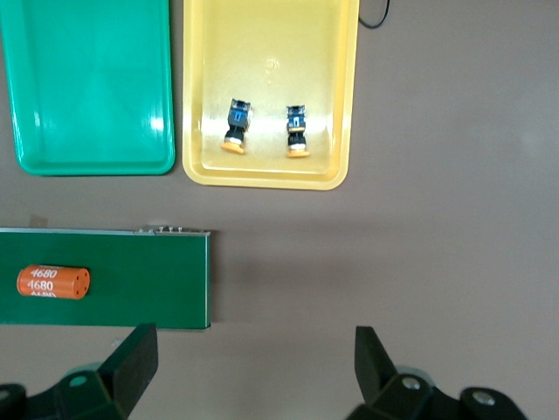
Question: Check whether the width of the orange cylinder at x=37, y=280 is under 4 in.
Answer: yes

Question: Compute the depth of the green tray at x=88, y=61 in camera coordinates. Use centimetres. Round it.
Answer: 54 cm

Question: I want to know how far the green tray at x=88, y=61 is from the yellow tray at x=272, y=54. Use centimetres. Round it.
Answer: 30 cm

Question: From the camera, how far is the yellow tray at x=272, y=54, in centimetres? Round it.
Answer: 54 cm

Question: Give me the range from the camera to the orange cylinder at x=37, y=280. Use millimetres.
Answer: 487 mm

